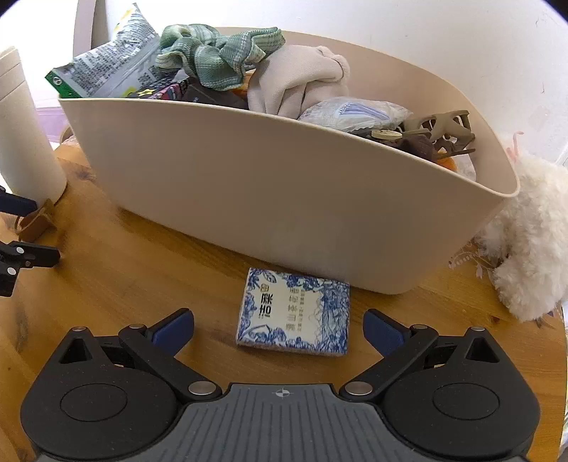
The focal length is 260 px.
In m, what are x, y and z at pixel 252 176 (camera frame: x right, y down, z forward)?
(-0.012, -0.029, 0.108)

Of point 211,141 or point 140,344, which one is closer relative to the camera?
point 140,344

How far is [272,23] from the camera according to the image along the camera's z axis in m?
0.241

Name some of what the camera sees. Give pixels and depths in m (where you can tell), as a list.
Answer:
- flask (25,142)
- white plush toy (529,235)
- beige bin (284,199): 0.115 m
- blue-and-white tissue pack (295,316): 0.142 m

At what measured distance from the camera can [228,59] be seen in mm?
126

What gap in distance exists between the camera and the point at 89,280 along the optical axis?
0.521ft

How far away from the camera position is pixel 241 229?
148 millimetres

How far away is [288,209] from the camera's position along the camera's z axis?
0.395ft

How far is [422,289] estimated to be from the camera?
0.183 m

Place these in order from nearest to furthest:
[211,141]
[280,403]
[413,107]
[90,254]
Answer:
[280,403], [211,141], [90,254], [413,107]

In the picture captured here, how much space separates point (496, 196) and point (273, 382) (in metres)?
0.147

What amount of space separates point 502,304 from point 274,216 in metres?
0.232

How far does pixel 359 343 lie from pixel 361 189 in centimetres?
10.6

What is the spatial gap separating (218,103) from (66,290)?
0.581ft

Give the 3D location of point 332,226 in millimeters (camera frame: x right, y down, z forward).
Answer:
(24, -9, 121)

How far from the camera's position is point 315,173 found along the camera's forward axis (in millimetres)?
97

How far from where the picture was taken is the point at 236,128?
8.8 cm

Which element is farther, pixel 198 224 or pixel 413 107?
pixel 413 107
